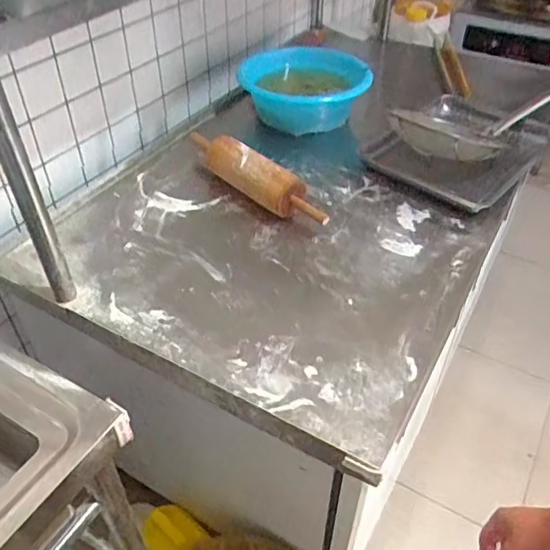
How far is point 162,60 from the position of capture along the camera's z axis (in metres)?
1.481

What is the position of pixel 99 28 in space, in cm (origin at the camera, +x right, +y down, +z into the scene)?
(-39.7, -55.6, 122.3)

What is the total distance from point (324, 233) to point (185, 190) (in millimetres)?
345

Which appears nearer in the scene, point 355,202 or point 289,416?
point 289,416

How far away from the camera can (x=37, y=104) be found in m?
1.153

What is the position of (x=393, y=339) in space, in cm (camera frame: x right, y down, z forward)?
(19.6, 10.7, 89.5)

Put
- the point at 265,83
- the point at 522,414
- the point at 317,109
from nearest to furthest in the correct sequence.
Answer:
the point at 317,109
the point at 265,83
the point at 522,414

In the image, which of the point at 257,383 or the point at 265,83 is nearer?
the point at 257,383

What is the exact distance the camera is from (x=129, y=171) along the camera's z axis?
1.288m

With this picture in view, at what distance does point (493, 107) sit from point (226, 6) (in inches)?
34.08

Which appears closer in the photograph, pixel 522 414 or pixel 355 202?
pixel 355 202

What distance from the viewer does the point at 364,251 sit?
1.077 m

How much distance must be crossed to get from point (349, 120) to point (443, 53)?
562 millimetres

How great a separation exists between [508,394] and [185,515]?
1190 millimetres

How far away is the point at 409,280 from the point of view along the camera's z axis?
39.68 inches

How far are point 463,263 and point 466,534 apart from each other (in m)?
0.898

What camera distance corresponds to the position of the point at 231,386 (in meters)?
0.820

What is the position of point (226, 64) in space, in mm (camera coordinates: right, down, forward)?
(-153, -673, 1726)

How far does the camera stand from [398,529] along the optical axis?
1.491 meters

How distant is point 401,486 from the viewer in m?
1.585

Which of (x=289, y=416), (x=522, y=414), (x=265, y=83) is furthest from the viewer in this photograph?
(x=522, y=414)

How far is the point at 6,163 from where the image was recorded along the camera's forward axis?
0.786 m

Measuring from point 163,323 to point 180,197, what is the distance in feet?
1.297
